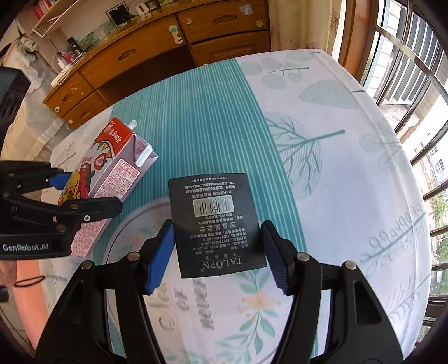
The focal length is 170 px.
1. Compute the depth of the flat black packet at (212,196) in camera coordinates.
124 mm
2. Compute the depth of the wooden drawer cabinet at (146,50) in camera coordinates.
523 mm
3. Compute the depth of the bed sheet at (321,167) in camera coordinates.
142 mm
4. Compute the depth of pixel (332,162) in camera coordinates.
141 mm
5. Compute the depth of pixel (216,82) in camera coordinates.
219 mm
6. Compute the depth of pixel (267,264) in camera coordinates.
118 mm
